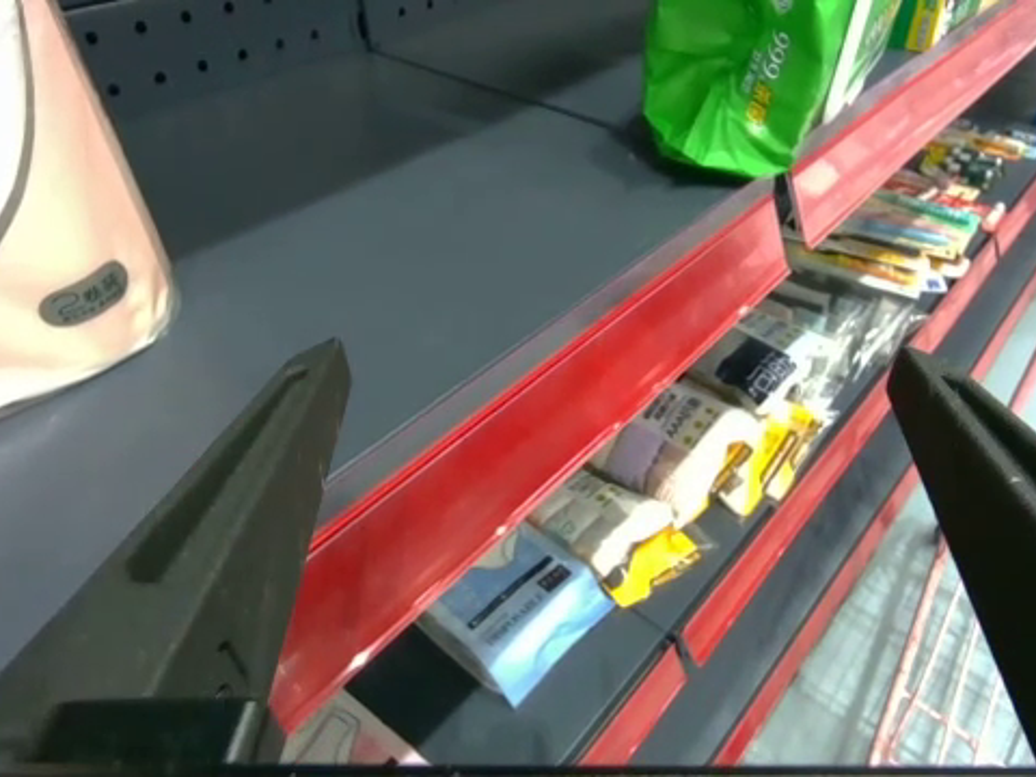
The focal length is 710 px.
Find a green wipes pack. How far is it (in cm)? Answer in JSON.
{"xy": [741, 55], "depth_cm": 28.8}
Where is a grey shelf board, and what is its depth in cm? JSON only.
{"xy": [402, 214], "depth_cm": 30.3}
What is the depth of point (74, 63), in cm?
19.5
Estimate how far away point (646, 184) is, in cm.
31.6
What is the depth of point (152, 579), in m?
0.080
